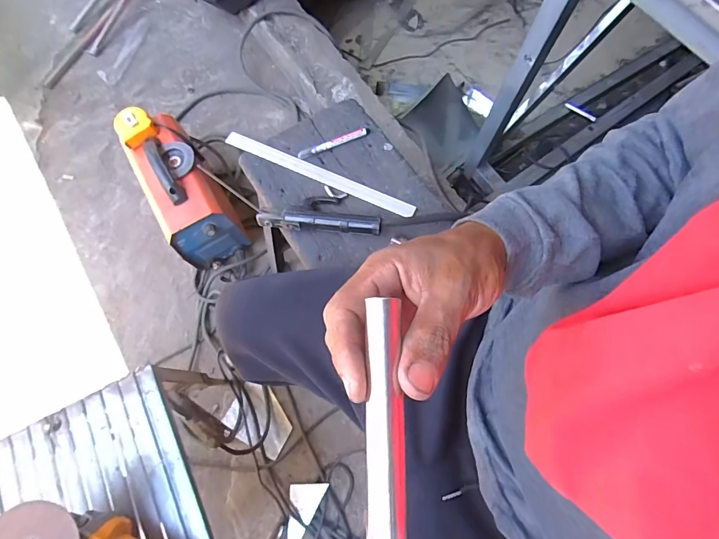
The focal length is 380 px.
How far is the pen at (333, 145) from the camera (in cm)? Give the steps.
Opposite edges: (298, 157), (369, 130)
Physical size parallel to the image plane: about 13.5 cm
Size in the image = sqrt((369 - 298)^2 + (157 - 130)^2) = 76 px
Depth = focal length * physical size / size in the image = 380 * 13.5 / 76 = 67.5 cm
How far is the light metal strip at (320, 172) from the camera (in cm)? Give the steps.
Opposite edges: (228, 137), (414, 214)
Physical size parallel to the image plane: about 34.6 cm
Size in the image = sqrt((414 - 228)^2 + (214 - 137)^2) = 201 px
Depth = focal length * physical size / size in the image = 380 * 34.6 / 201 = 65.4 cm
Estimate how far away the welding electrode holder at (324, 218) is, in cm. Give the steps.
Opposite edges: (258, 212), (382, 221)
Physical size parallel to the image plane: about 19.9 cm
Size in the image = sqrt((382 - 258)^2 + (221 - 212)^2) = 124 px
Depth = focal length * physical size / size in the image = 380 * 19.9 / 124 = 61.0 cm
